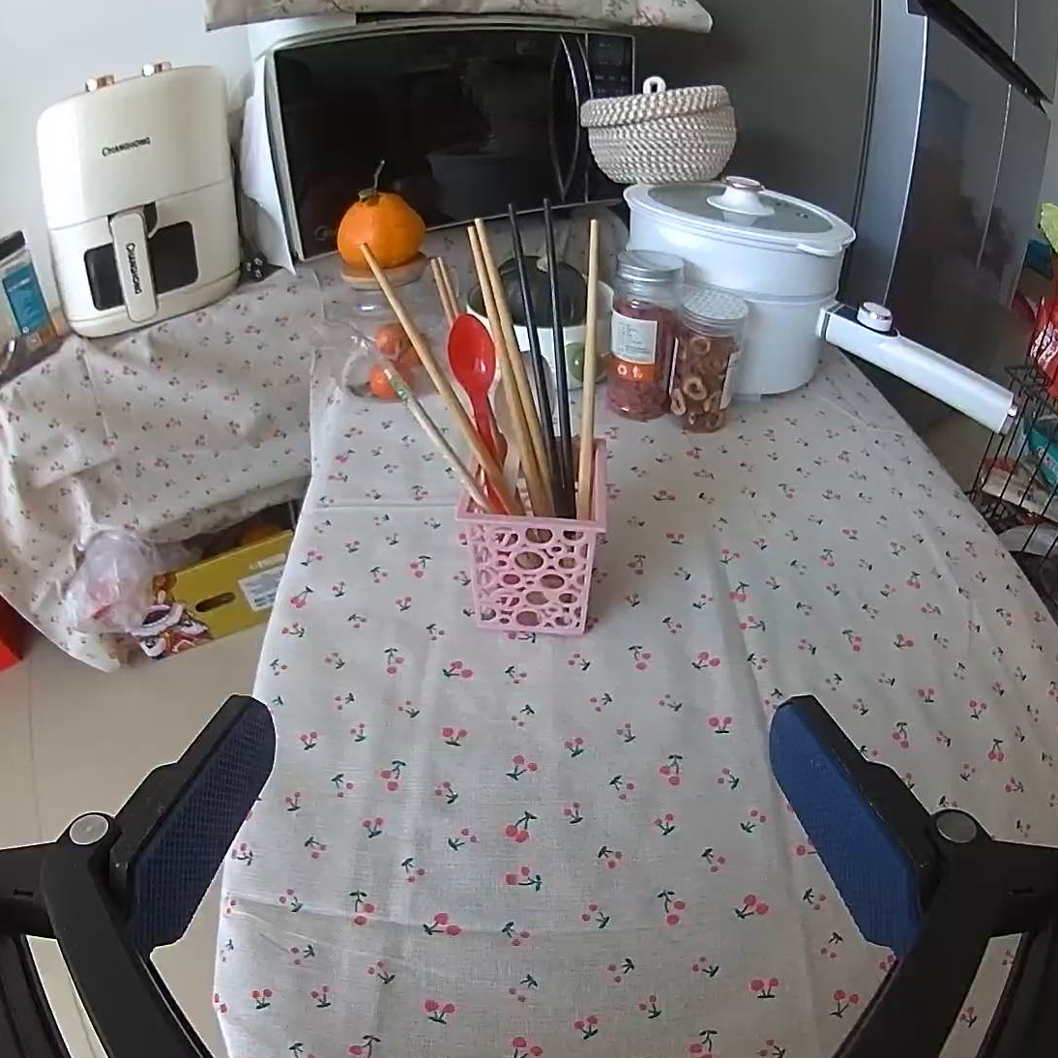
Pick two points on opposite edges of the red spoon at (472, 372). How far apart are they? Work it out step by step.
Physical size ≈ 7.2 cm
Endpoints: (467, 311), (479, 436)
Apparent size = √((479 − 467)² + (436 − 311)²) = 126 px
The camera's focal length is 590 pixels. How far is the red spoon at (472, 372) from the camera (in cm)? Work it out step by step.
Depth = focal length × physical size ÷ apparent size = 590 × 7.2 ÷ 126 = 33.7 cm
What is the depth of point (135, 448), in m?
0.57
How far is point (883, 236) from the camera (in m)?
0.59
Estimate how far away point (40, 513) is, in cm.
53.5
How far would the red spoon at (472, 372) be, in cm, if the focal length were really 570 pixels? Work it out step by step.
Depth = focal length × physical size ÷ apparent size = 570 × 7.2 ÷ 126 = 32.6 cm
